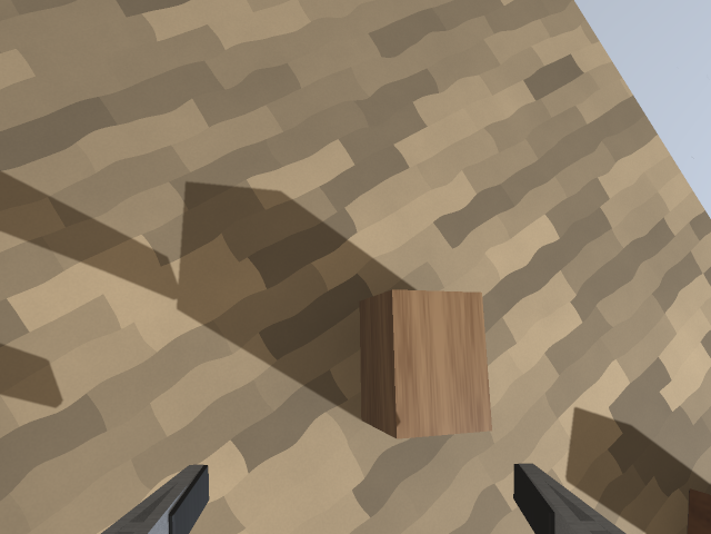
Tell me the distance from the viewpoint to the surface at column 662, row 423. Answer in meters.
0.199 m.
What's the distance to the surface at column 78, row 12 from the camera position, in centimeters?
15.3 cm.
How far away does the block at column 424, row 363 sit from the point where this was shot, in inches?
5.2 in.
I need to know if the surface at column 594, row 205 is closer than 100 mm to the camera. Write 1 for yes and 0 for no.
0
